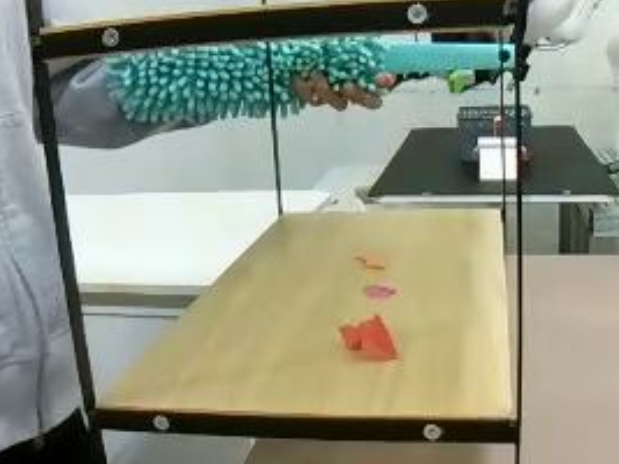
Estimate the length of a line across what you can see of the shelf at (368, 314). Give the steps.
Actual size ≈ 19.6 cm
Opposite edges: (181, 314), (511, 314)
Apparent size = 511 − 181 = 330 px
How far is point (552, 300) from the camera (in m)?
0.948
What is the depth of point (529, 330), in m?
0.863
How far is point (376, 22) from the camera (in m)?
0.314
